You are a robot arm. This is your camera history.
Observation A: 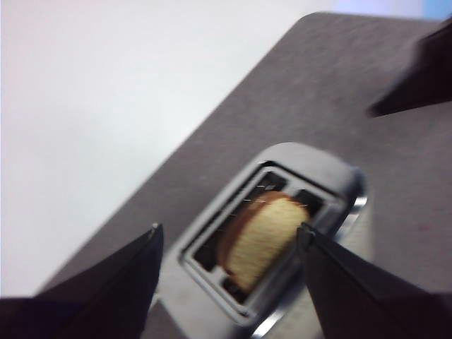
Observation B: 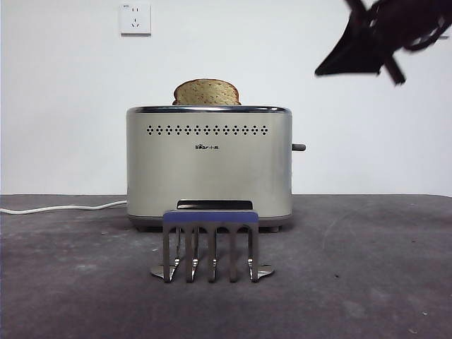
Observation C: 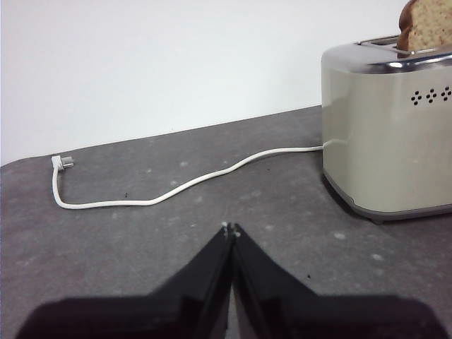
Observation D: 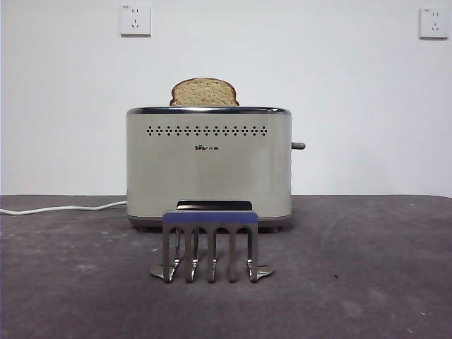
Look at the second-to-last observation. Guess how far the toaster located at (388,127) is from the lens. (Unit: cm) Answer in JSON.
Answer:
{"estimate_cm": 30.3}
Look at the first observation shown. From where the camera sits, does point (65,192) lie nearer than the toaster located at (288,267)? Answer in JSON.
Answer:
{"estimate": false}
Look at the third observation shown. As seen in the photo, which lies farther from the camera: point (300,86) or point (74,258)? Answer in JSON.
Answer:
{"estimate": "point (300,86)"}
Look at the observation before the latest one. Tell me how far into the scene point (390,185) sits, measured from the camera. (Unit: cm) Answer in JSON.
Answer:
{"estimate_cm": 32.8}
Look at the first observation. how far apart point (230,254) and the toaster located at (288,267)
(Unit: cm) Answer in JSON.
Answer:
{"estimate_cm": 6.2}
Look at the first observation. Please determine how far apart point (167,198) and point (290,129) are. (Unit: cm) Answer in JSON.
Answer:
{"estimate_cm": 30.3}
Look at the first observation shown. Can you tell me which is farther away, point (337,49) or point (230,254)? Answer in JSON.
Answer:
{"estimate": "point (337,49)"}
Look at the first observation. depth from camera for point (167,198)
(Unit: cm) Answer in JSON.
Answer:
{"estimate_cm": 69.3}
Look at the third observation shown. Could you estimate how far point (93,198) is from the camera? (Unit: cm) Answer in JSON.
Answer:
{"estimate_cm": 52.5}
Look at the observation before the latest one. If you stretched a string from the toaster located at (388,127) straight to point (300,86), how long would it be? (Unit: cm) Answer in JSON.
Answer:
{"estimate_cm": 49.9}
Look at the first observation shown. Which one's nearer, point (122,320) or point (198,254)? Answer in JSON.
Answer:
{"estimate": "point (122,320)"}
